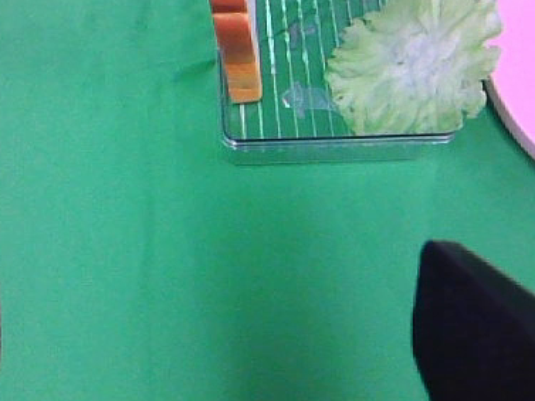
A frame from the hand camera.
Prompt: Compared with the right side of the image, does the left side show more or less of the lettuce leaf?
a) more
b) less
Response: b

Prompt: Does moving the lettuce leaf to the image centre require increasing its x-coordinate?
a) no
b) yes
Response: a

